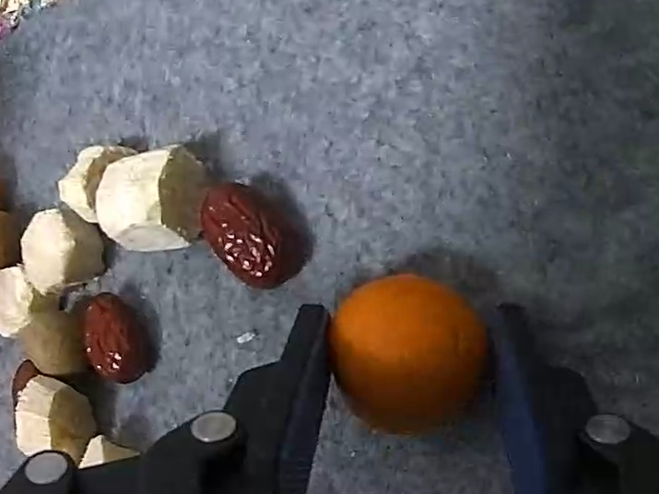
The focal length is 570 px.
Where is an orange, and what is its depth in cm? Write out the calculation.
Location: (410, 345)
Endpoints: (336, 373), (485, 331)
Size in the image = sqrt((485 - 336)**2 + (373 - 331)**2) = 155 px
Real size ~ 3.0 cm
Distance = focal length * real size / size in the image = 570 * 3.0 / 155 = 11.0 cm
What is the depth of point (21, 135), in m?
0.182
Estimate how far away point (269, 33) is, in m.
0.149
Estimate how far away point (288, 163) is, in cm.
14.0
